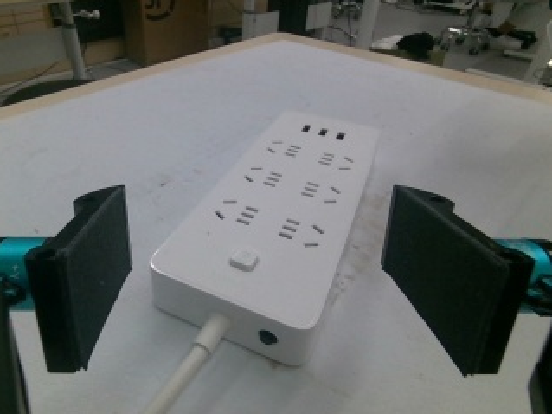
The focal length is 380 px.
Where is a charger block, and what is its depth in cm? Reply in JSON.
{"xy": [244, 264], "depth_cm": 18.2}
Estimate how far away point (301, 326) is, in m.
0.159
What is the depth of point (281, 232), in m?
0.205
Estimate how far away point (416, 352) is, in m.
0.182
